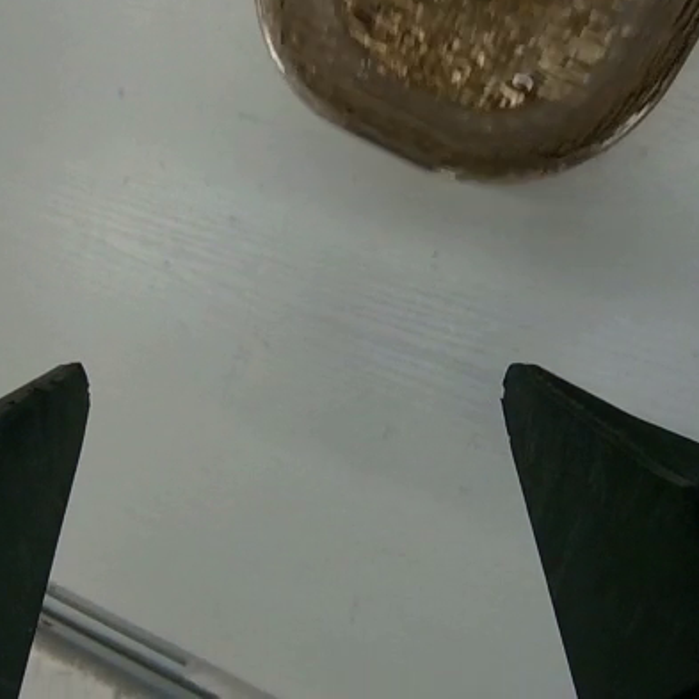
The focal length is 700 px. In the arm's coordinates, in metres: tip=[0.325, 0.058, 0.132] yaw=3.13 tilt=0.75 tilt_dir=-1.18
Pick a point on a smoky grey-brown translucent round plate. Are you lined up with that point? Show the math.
Smoky grey-brown translucent round plate: at (488, 9)
Spot straight below the gripper: (415, 280)
Error right in the image ≈ 0.028 m
Error up in the image ≈ 0.097 m
Image right, in the arm's axes = (cos(yaw), sin(yaw)) = (cos(3.13), sin(3.13)) = (-1.000, 0.012)
Image up, in the arm's axes = (-sin(yaw), cos(yaw)) = (-0.012, -1.000)
Move = error right * image right + error up * image up = 0.028 * (-1.000, 0.012) + 0.097 * (-0.012, -1.000) = (-0.029, -0.097) m
New position = tip + move = (0.325, 0.058) + (-0.029, -0.097) = (0.296, -0.039) m
Distance to move = sqrt((-0.029)^2 + (-0.097)^2) = 0.101 m
Lined up (within 0.02 m)? 0.101 >= 0.02, so no
